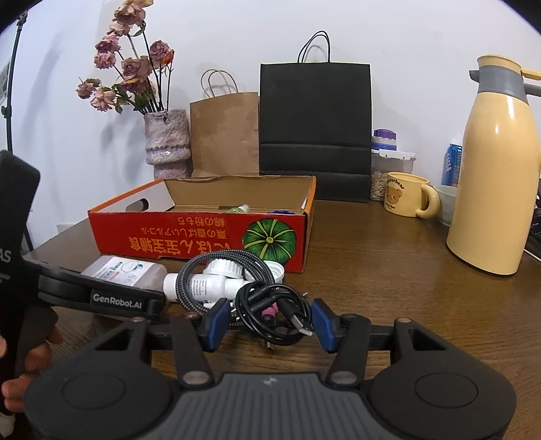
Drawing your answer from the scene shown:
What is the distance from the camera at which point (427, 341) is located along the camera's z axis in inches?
2.81

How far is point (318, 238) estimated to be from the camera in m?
0.367

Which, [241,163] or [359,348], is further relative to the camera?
[241,163]

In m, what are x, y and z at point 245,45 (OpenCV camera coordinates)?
(-0.071, -0.547, 0.528)

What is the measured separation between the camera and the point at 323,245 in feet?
1.131

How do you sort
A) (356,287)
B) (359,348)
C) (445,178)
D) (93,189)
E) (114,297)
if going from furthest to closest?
(93,189) → (445,178) → (356,287) → (114,297) → (359,348)

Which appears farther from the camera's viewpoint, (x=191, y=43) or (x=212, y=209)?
(x=191, y=43)

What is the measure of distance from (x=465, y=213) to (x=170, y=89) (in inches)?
31.67

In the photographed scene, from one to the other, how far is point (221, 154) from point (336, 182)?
299mm

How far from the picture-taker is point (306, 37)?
0.492m

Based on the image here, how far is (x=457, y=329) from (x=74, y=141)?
1.290 m

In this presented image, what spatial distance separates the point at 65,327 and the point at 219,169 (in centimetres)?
53.2

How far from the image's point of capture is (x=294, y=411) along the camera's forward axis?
45 mm

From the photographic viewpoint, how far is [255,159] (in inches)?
23.62

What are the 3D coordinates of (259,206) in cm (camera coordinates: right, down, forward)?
(-2.3, -7.4, 49.0)

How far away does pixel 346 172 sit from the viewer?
1.724 feet

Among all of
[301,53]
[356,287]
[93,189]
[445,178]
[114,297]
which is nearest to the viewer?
[114,297]

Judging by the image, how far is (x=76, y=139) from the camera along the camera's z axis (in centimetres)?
75.7

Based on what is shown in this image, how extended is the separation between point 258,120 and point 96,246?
1.470 ft

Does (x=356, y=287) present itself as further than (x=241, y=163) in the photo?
No

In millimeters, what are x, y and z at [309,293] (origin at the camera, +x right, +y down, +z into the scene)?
(38, 49, 248)

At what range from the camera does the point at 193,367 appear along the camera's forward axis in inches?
2.37

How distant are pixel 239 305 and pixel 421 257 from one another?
0.281 m
